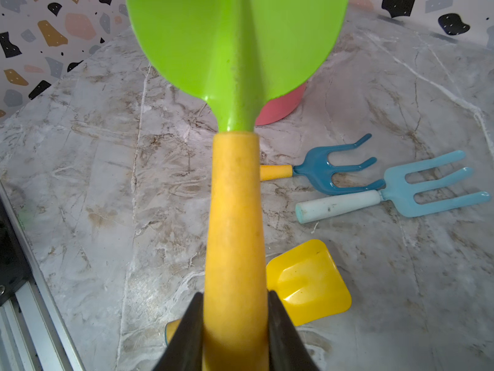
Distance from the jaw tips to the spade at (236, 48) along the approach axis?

around 1.2 inches

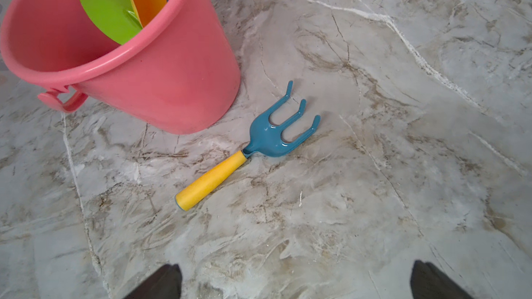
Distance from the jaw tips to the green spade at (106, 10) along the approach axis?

around 10.4 inches

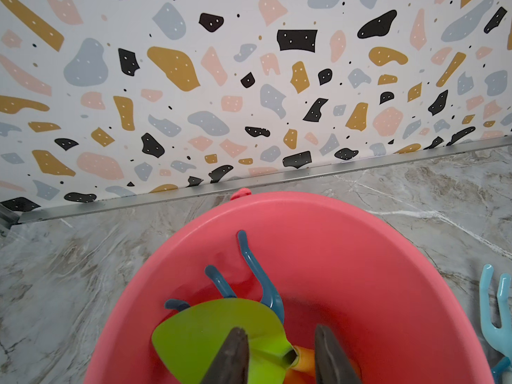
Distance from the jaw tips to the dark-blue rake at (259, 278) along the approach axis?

around 3.7 inches

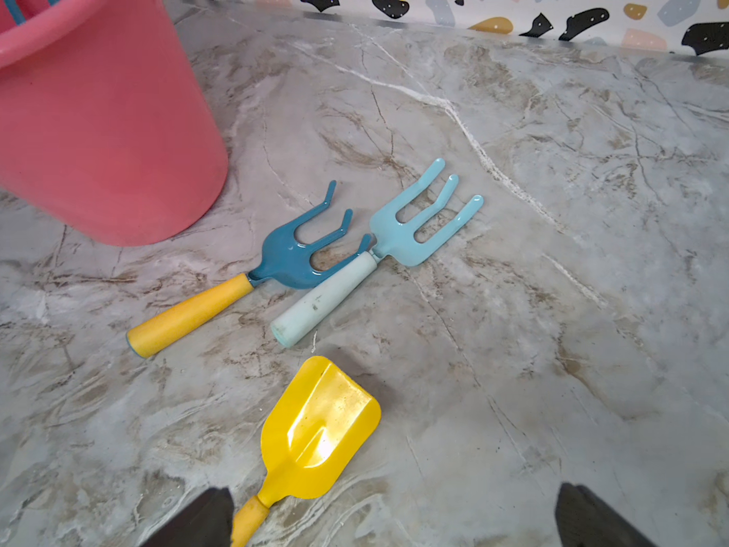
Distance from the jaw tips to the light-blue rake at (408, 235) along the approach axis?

around 10.0 inches

